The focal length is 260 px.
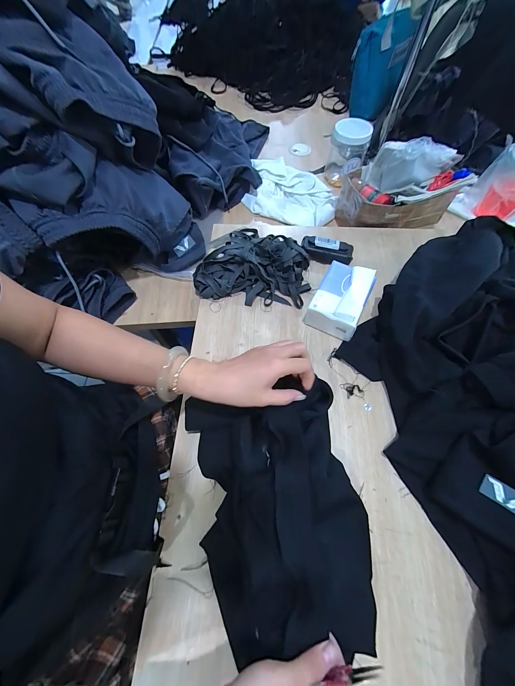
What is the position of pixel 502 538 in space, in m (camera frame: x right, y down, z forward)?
(0.287, 0.229, 0.301)

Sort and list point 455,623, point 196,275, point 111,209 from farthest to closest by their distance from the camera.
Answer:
point 196,275, point 111,209, point 455,623

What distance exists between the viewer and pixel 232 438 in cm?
36.0

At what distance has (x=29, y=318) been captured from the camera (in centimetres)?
27.8

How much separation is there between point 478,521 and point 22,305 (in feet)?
1.90

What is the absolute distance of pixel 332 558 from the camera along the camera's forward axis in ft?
0.97

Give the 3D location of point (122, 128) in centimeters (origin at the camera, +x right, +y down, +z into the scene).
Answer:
(-21.7, -34.5, 41.2)

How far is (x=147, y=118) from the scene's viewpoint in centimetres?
44.3

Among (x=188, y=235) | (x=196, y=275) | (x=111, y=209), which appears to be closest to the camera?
(x=111, y=209)

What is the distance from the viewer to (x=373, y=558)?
33.2 centimetres

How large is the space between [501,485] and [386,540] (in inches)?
6.16

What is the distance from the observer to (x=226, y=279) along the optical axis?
49.9 centimetres

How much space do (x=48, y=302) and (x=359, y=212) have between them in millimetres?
594

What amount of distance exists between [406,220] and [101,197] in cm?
62.4

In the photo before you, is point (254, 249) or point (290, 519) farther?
point (254, 249)

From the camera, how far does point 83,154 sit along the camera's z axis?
1.349ft

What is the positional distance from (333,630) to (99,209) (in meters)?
0.65

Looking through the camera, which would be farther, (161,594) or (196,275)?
(196,275)

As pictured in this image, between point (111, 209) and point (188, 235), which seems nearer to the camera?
point (111, 209)

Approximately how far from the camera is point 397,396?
0.40m

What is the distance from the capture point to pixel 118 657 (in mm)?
302

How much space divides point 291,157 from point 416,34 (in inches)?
13.73

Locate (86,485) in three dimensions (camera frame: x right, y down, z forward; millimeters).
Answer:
(-175, 145, 263)
